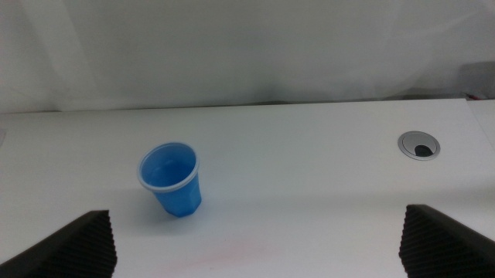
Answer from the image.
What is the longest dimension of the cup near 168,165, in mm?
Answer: 93 mm
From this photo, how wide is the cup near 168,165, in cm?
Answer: 6.5 cm
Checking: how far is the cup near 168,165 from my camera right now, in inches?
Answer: 17.5 in
